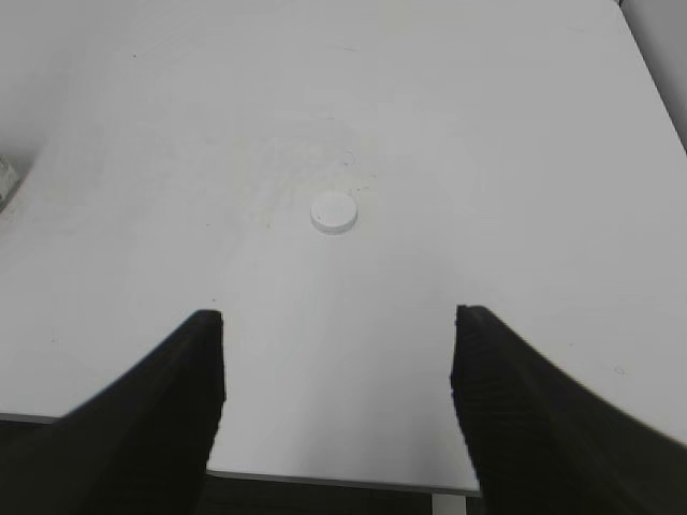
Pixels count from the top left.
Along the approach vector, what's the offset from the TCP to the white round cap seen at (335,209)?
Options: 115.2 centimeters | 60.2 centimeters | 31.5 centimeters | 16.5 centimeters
31.5 centimeters
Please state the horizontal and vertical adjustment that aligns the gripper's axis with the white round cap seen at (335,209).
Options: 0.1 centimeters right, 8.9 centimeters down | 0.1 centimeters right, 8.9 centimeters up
0.1 centimeters right, 8.9 centimeters down
